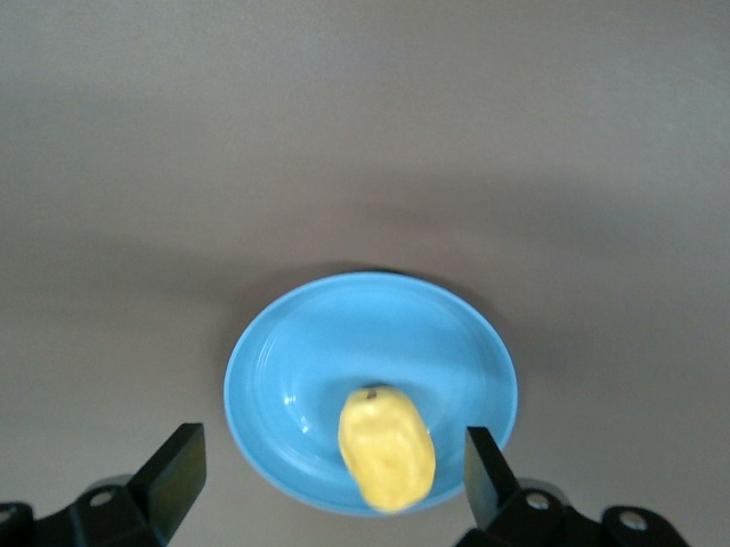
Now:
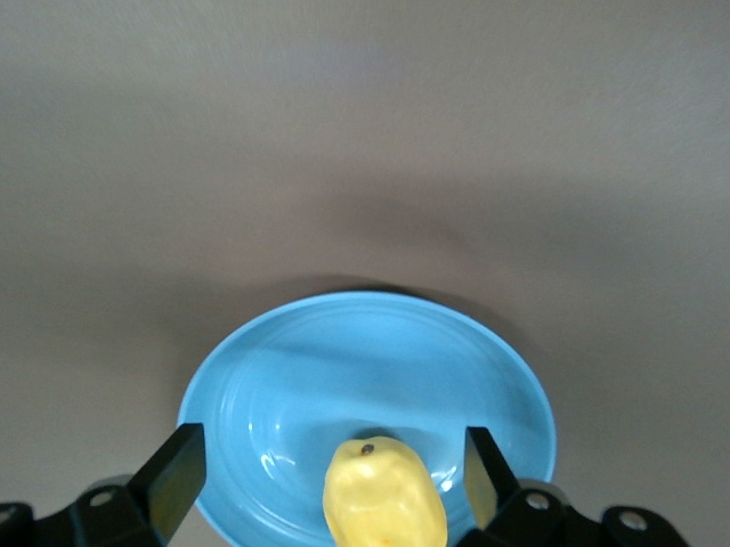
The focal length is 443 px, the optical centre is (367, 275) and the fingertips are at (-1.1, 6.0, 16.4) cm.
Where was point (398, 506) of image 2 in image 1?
[396, 435]
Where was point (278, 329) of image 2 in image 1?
[298, 306]
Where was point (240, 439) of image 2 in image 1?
[270, 393]
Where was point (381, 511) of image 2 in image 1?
[383, 440]
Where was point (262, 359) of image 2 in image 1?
[287, 328]
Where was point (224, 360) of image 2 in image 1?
[258, 331]
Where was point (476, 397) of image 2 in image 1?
[456, 356]
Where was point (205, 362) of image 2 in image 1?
[244, 334]
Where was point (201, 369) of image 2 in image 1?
[242, 338]
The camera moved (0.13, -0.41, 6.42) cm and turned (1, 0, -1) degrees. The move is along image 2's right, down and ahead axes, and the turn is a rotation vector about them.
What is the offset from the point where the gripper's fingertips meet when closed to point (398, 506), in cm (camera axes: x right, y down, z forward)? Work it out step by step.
Same point in image 1: (396, 435)
Lens distortion: small
Without the rotation = (396, 435) rotated by (-1, 0, 1) degrees = (393, 444)
Shift in y = 444 - 506 = -62 px
Pixels from centre = 444 - 275 = 169 px
Depth = (focal length × move down - pixels from centre × move ahead) / shift = (443 × (-0.41) - 169 × 6.42) / (-62) = (-181.63 - 1084.98) / (-62) = -1266.61 / (-62) = 20.4 cm
Right of the camera = (x - centre x) × depth / focal length = (398 - 367) × 20.4 / 443 = 1.4 cm
Down from the camera = (y - centre y) × depth / focal length = (506 - 275) × 20.4 / 443 = 10.6 cm
From the fingertips = (right, down, depth) - fingertips = (1.4, 10.6, 20.4) - (-1.1, 6.0, 16.4) = (2.5, 4.6, 4.0) cm
Is that point where the fingertips would close? no
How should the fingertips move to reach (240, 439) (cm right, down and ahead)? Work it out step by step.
Same point in image 1: (270, 393)
Lens distortion: small
Without the rotation = (270, 393) rotated by (-1, 0, 1) degrees = (267, 400)
Shift in y = 400 - 439 = -39 px
Pixels from centre = 400 - 275 = 125 px
Depth = (focal length × move down - pixels from centre × move ahead) / shift = (443 × (-0.41) - 125 × 6.42) / (-39) = (-181.63 - 802.5) / (-39) = -984.13 / (-39) = 25.2 cm
Right of the camera = (x - centre x) × depth / focal length = (240 - 367) × 25.2 / 443 = -7.2 cm
Down from the camera = (y - centre y) × depth / focal length = (439 - 275) × 25.2 / 443 = 9.3 cm
From the fingertips = (right, down, depth) - fingertips = (-7.2, 9.3, 25.2) - (-1.1, 6.0, 16.4) = (-6.1, 3.3, 8.8) cm
Is that point where the fingertips would close? no
